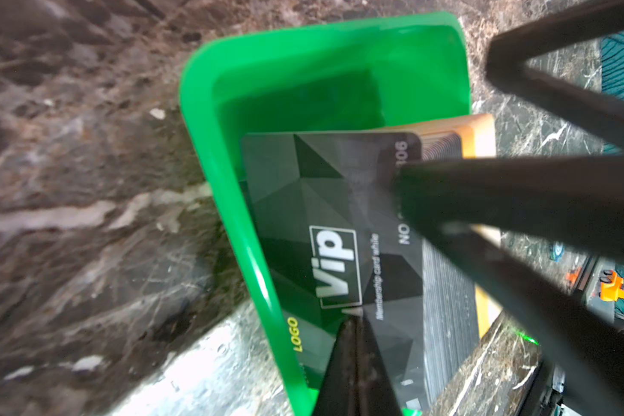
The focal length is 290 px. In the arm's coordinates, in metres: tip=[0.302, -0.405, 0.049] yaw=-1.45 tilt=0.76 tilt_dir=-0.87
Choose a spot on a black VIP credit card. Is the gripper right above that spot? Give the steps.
Black VIP credit card: pixel (340, 244)
Where the gripper would land: (300, 297)
Gap right in the picture ≈ -0.008 m, ignoring height (the point only appears right of the landing spot because of the viewpoint)
Gap up in the picture ≈ 0.032 m
Picture right, in the arm's axes = (cos(yaw), sin(yaw)) = (cos(-1.45), sin(-1.45)) = (0.121, -0.993)
Picture up, in the arm's axes = (-sin(yaw), cos(yaw)) = (0.993, 0.121)
Move = gap right × picture right + gap up × picture up = -0.008 × (0.121, -0.993) + 0.032 × (0.993, 0.121) = (0.031, 0.012) m
Goal = tip + move = (0.302, -0.405) + (0.031, 0.012) = (0.333, -0.393) m
Distance to move = √(0.031² + 0.012²) = 0.033 m
Lined up (within 0.02 m)? 0.033 ≥ 0.02, so no
